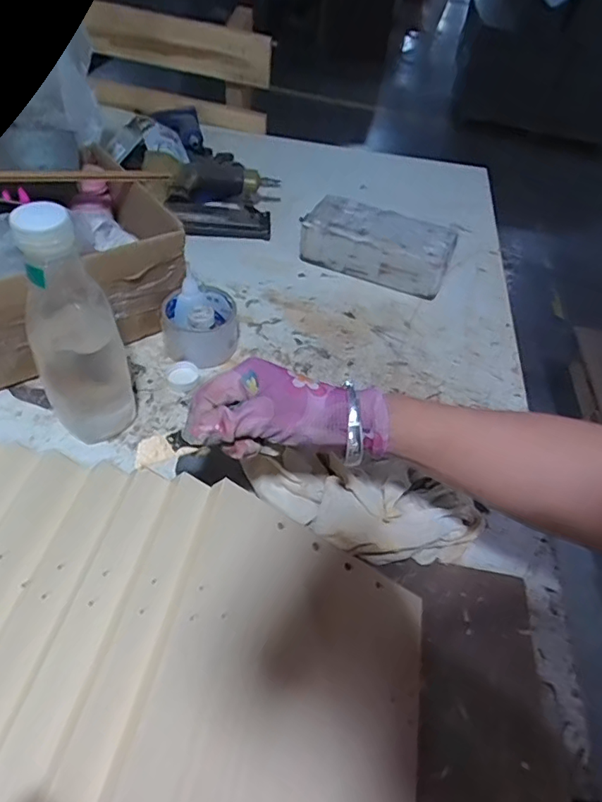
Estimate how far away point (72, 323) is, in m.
0.414
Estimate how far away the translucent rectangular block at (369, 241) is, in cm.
73.8
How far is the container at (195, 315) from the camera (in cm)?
60.2
